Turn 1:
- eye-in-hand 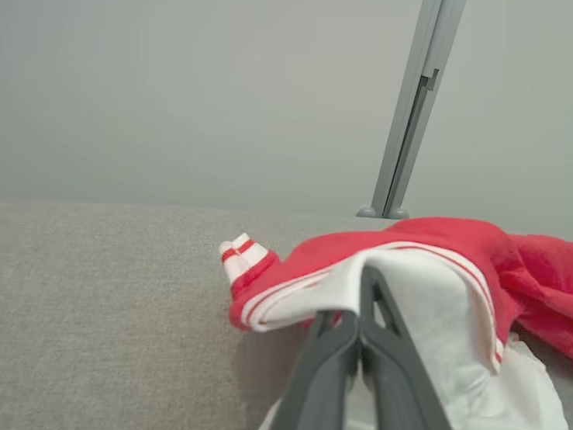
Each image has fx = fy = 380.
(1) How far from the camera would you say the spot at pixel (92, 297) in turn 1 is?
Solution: 26.3 centimetres
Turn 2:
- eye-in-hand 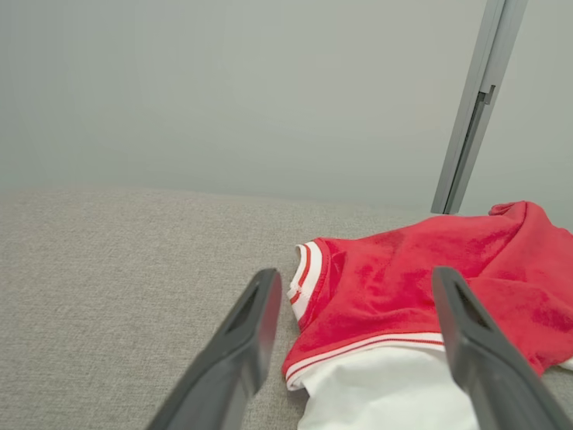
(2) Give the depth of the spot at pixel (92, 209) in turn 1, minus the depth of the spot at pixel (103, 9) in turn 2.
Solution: -26.9 centimetres
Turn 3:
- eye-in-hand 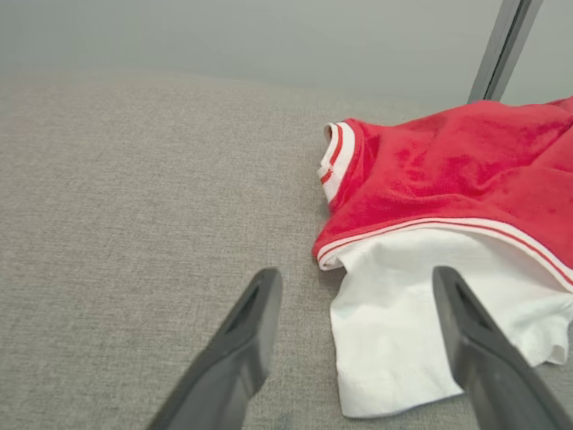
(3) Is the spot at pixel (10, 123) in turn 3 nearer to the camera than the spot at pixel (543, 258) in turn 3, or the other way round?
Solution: the spot at pixel (543, 258) in turn 3
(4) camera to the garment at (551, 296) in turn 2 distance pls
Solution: 24.1 centimetres
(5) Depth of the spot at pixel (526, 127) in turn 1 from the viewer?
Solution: 65.5 centimetres
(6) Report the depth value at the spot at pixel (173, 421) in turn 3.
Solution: 6.6 centimetres
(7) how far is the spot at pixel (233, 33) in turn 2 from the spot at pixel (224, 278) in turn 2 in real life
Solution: 47.3 centimetres
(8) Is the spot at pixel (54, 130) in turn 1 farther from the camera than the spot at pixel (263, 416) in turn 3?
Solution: yes
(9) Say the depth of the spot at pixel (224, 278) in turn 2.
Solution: 31.0 centimetres
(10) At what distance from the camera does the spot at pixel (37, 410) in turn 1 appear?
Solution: 19.4 centimetres
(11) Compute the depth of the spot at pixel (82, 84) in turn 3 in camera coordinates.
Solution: 38.9 centimetres
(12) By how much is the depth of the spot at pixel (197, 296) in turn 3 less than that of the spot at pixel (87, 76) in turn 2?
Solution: 50.0 centimetres
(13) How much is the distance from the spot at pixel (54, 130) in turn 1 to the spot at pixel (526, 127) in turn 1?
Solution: 77.1 centimetres
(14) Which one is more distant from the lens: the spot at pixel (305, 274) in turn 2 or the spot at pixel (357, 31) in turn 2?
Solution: the spot at pixel (357, 31) in turn 2
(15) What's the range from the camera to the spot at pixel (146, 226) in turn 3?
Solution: 22.9 centimetres
